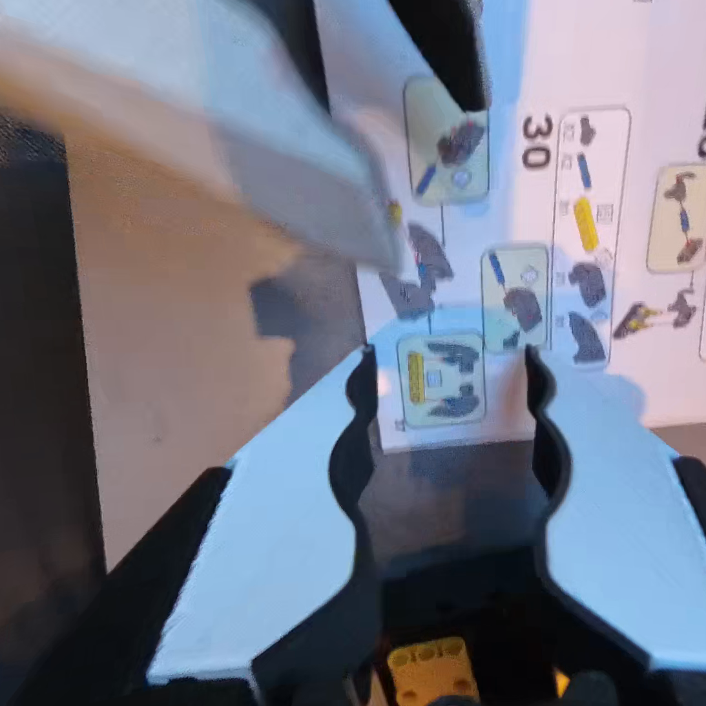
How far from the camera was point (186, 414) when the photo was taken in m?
0.171

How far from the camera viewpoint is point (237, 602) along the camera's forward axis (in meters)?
0.070

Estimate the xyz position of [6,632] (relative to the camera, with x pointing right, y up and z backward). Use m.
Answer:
(-0.175, -0.148, -0.299)

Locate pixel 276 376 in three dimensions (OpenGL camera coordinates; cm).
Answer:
(-2.1, -0.9, -16.5)

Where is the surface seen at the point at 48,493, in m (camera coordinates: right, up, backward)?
(-0.138, -0.069, -0.273)

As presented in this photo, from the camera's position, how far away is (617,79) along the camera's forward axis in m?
0.129

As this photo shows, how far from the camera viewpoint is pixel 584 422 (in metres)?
0.097

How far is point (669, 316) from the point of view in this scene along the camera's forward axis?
0.143 meters

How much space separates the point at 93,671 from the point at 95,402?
11.9 cm

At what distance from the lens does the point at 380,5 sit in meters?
0.133

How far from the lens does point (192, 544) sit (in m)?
0.081

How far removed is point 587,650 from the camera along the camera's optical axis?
0.199 feet

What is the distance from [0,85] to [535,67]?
0.115 m

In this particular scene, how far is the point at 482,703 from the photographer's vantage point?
143 millimetres
